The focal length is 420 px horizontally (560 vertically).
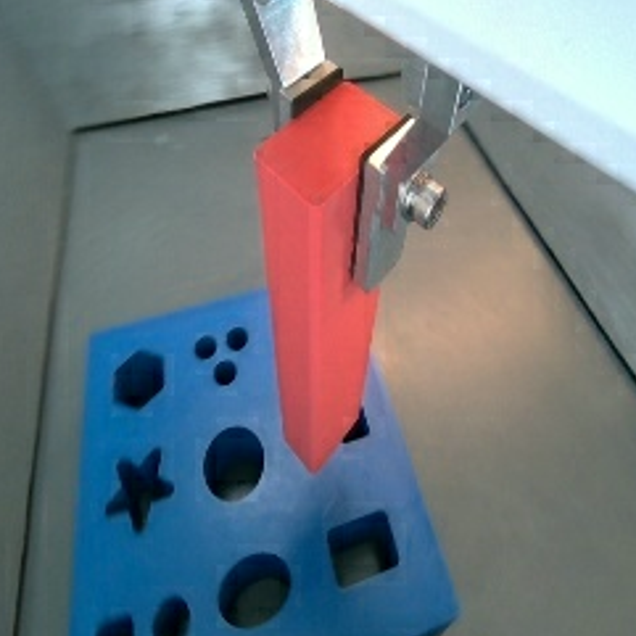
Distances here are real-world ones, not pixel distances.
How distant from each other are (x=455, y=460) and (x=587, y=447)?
0.118 metres

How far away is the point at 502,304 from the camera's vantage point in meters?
0.433

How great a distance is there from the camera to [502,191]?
523 mm

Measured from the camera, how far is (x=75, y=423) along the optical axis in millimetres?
359

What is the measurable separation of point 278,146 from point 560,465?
1.108ft

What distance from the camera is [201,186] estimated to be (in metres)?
0.517

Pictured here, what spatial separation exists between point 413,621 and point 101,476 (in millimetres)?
218

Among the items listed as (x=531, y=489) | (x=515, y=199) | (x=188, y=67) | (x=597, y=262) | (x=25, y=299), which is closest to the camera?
(x=531, y=489)

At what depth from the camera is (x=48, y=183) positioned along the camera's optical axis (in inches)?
19.27

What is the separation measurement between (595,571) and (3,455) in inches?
17.91

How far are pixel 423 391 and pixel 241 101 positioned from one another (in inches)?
16.92

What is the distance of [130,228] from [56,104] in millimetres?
211

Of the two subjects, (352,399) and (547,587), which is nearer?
(352,399)

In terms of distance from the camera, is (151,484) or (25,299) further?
(25,299)

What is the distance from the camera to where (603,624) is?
29.3 cm

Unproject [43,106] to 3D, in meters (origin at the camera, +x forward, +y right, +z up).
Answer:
(0.532, -0.360, 0.208)

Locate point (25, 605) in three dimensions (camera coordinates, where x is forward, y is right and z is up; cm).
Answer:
(29.0, -20.8, -15.3)

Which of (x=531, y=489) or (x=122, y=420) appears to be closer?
(x=122, y=420)

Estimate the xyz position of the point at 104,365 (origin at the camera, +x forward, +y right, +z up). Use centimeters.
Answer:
(32.8, -17.1, -2.9)

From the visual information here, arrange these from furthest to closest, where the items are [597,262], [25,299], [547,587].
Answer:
[597,262]
[25,299]
[547,587]

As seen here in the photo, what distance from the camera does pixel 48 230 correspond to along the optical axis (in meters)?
0.458

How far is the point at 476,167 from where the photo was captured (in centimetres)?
54.6

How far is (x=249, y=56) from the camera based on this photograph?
59.2cm
